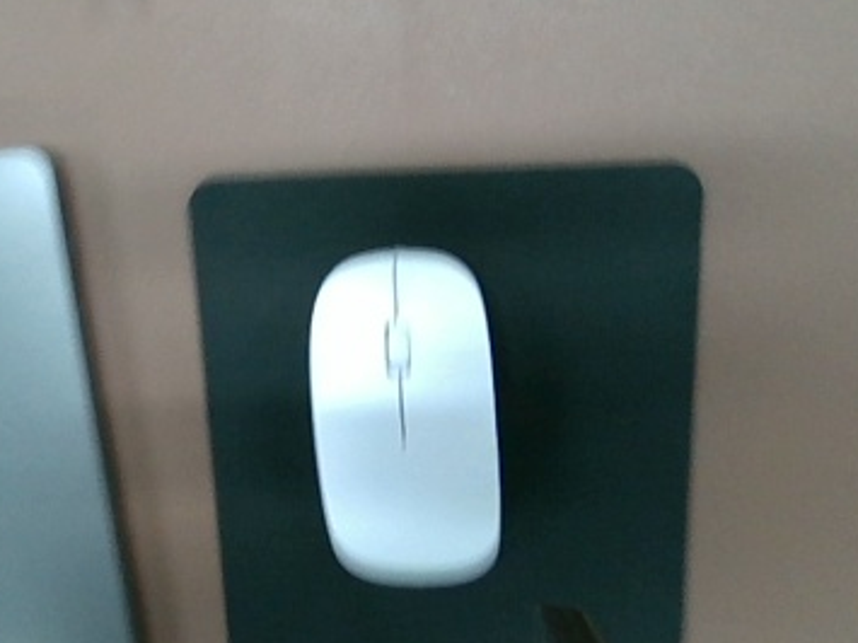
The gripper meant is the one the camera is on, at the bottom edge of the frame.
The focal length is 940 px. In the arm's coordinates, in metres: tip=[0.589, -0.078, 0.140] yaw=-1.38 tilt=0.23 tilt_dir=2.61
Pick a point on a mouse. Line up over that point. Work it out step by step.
Mouse: pixel (404, 438)
Spot straight below the gripper: (351, 365)
Gap right in the picture ≈ 0.017 m
Gap up in the picture ≈ -0.023 m
Picture right, in the arm's axes = (cos(yaw), sin(yaw)) = (cos(-1.38), sin(-1.38)) = (0.190, -0.982)
Picture up, in the arm's axes = (-sin(yaw), cos(yaw)) = (0.982, 0.190)
Move = gap right × picture right + gap up × picture up = 0.017 × (0.190, -0.982) + (-0.023) × (0.982, 0.190) = (-0.019, -0.021) m
New position = tip + move = (0.589, -0.078) + (-0.019, -0.021) = (0.570, -0.099) m
Distance to move = √((-0.019)² + (-0.021)²) = 0.028 m
Lined up before the move (within 0.02 m)? 0.028 ≥ 0.02, so no
